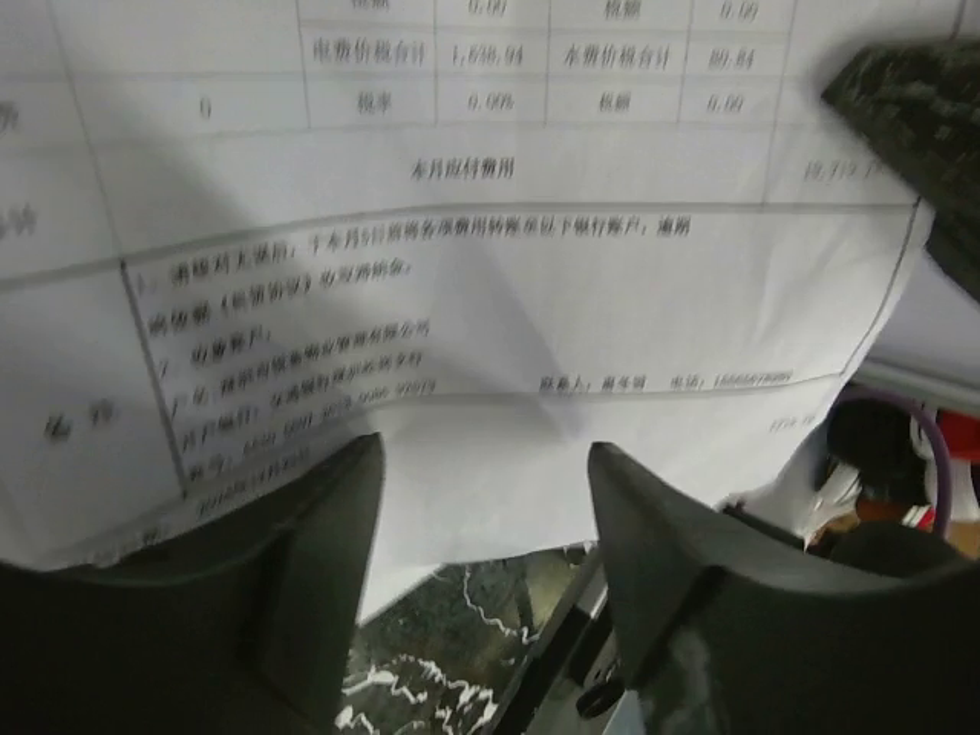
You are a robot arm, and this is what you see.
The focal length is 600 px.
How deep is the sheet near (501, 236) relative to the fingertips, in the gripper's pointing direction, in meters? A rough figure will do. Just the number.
0.03
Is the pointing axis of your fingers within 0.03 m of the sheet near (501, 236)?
No.
